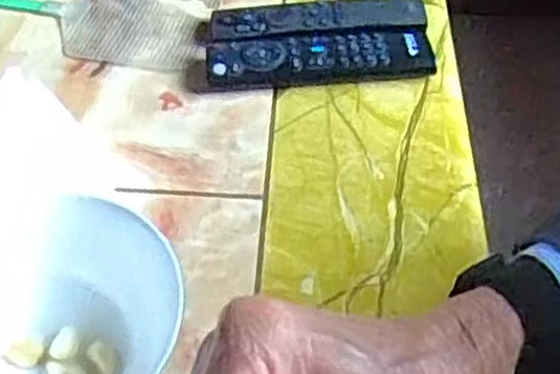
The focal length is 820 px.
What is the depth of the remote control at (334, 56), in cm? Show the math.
Edge pixels: (203, 67), (433, 51)
Physical span parallel to the image plane ≈ 16.5 cm
Span in pixels = √((433 − 203)² + (67 − 51)²) = 231 px
Distance from the camera = focal length × physical span / span in pixels = 820 × 16.5 / 231 = 58.6 cm
